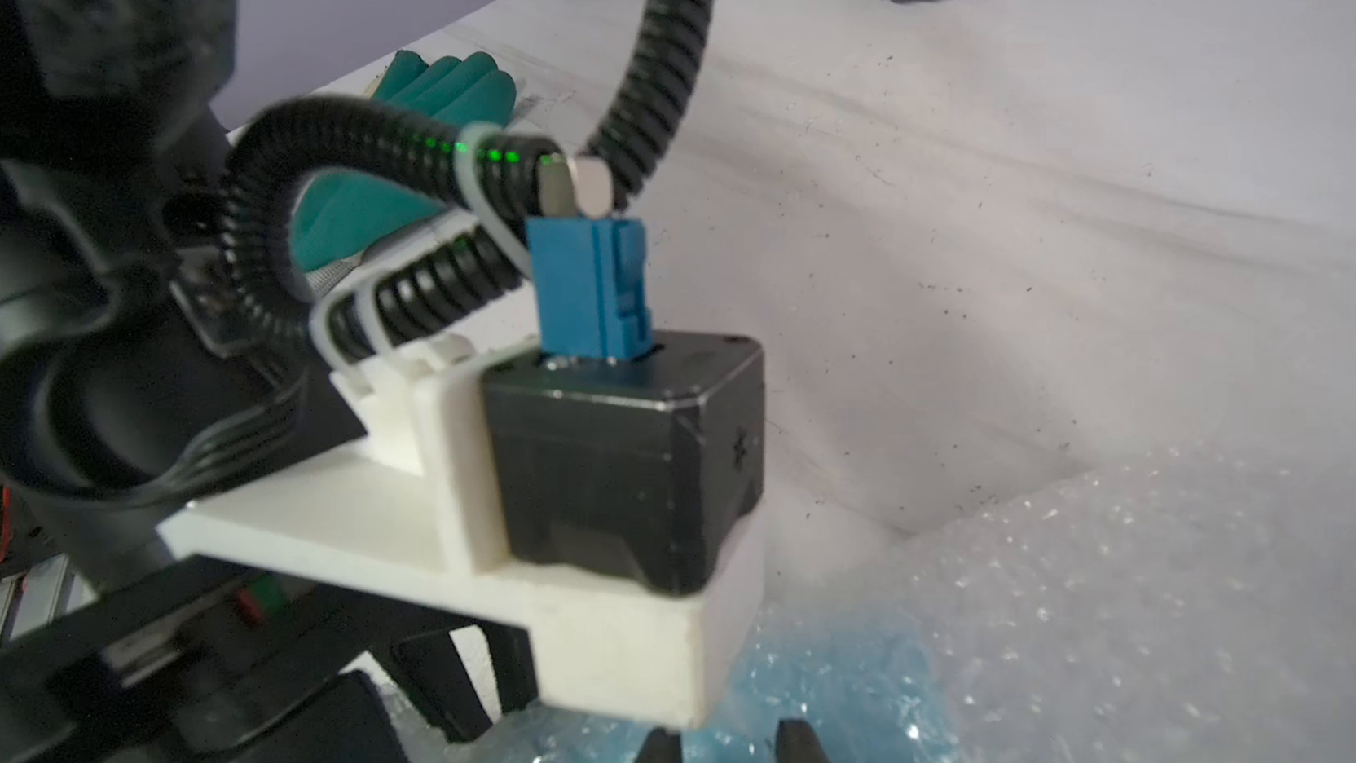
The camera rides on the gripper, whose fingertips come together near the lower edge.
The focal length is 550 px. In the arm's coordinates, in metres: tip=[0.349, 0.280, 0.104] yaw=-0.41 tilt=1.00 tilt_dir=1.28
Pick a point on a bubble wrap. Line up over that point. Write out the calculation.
Bubble wrap: pixel (1262, 713)
Where the gripper would land: (725, 757)
Error right in the picture ≈ 0.139 m
Error up in the picture ≈ 0.014 m
Picture right, in the arm's axes = (cos(yaw), sin(yaw)) = (cos(-0.41), sin(-0.41)) = (0.917, -0.399)
Picture up, in the arm's axes = (-sin(yaw), cos(yaw)) = (0.399, 0.917)
Move = error right × picture right + error up × picture up = 0.139 × (0.917, -0.399) + 0.014 × (0.399, 0.917) = (0.133, -0.043) m
New position = tip + move = (0.349, 0.280) + (0.133, -0.043) = (0.482, 0.237) m
Length of the move = √(0.133² + (-0.043)²) = 0.140 m
Lined up already (within 0.02 m)? 0.140 ≥ 0.02, so no
